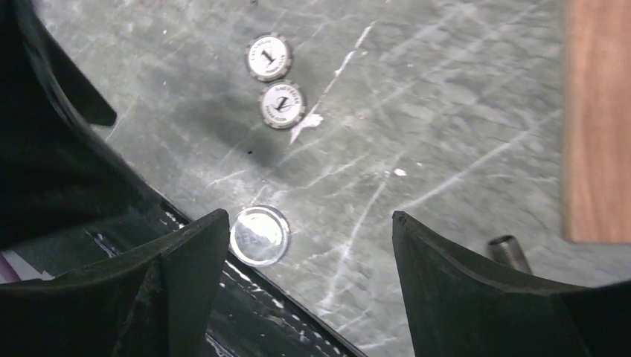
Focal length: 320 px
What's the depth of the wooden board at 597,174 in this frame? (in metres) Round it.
0.22 m
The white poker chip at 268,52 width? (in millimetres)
38 mm
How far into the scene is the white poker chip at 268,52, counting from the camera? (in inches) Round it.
10 in
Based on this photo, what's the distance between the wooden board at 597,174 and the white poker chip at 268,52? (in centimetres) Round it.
25 cm
